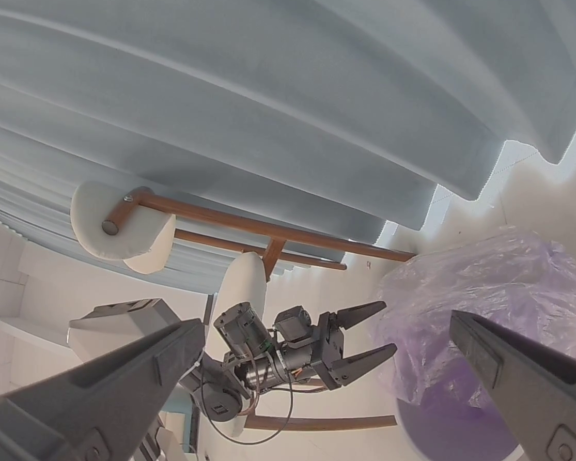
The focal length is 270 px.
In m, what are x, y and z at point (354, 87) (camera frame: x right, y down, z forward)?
(0.092, -0.205, 0.343)

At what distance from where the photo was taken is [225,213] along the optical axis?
0.524m

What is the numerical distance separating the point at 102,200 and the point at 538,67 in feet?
2.361

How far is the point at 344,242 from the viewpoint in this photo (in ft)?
2.028

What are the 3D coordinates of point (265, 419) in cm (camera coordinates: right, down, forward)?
(-5.4, 37.0, 47.9)

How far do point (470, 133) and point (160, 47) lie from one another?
52.9cm

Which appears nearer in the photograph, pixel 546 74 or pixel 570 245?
pixel 546 74

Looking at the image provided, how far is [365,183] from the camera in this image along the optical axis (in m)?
0.564

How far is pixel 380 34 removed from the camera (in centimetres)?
28.9

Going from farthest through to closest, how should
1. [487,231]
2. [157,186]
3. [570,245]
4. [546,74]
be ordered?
[157,186]
[487,231]
[570,245]
[546,74]

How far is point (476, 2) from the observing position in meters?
0.186

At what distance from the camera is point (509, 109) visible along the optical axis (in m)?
0.271

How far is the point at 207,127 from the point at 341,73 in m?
0.258

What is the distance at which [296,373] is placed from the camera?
1.028 ft

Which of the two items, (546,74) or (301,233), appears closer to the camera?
(546,74)

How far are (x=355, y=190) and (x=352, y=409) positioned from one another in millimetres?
606

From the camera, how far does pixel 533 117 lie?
0.873 ft

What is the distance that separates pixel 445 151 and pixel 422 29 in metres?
0.250

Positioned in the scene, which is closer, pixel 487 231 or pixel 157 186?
pixel 487 231

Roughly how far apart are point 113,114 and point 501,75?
1.995 ft

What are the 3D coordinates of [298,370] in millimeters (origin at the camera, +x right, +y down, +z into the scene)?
(9, 171, 314)

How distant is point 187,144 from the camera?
1.537 feet

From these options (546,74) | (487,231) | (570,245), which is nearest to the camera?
(546,74)
